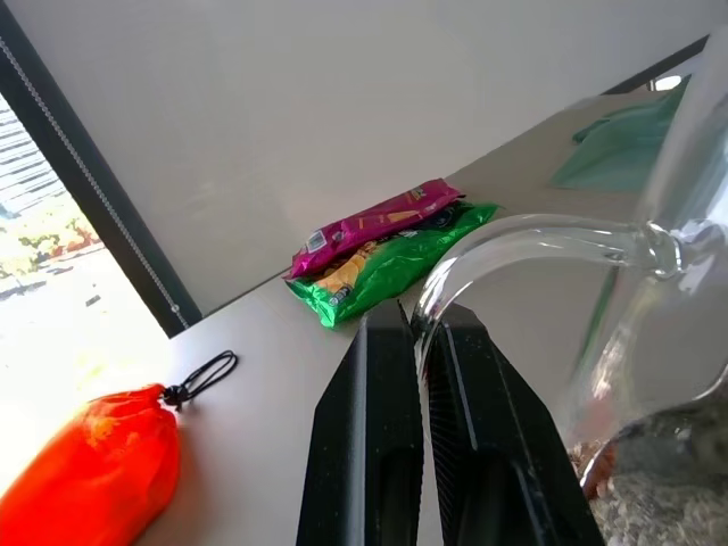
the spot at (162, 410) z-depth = 32.4 cm
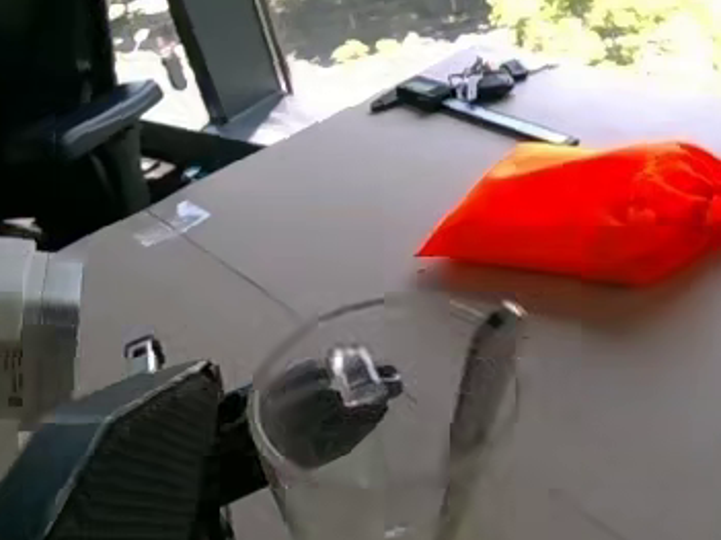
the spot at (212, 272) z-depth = 62.5 cm
